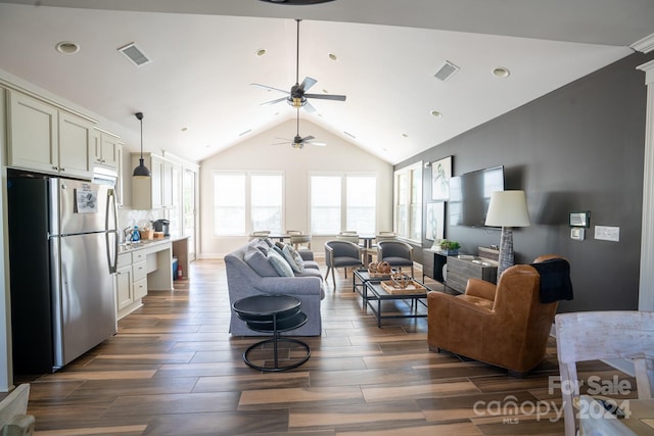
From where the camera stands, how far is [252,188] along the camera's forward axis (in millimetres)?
8523

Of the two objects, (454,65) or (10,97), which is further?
(454,65)

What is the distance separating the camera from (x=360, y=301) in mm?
4566

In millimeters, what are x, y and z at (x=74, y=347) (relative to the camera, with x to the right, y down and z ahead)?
(-2280, 1170, 2752)

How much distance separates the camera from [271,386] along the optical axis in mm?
2420

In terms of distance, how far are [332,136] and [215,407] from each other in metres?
7.46

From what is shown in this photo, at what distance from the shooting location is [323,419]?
6.72 ft

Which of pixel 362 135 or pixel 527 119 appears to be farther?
pixel 362 135

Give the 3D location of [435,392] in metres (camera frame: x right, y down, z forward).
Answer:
(0.83, 1.33, 2.33)

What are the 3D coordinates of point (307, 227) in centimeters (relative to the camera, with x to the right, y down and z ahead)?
(-56, 26, 862)

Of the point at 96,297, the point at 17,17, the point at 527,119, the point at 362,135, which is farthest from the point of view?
the point at 362,135

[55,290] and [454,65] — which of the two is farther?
[454,65]

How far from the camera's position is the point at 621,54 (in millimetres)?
2580

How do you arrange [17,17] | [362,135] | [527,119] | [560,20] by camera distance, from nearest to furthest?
[560,20], [17,17], [527,119], [362,135]

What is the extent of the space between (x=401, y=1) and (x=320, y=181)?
268 inches

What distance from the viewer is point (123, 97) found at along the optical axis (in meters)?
3.98

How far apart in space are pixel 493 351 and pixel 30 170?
4165 mm

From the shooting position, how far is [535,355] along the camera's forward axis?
255 centimetres

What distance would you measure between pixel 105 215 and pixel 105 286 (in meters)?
0.73

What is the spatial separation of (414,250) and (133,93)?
6120 millimetres

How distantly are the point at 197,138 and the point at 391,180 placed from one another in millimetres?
5236

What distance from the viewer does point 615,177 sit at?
8.73ft

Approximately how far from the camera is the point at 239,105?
573cm
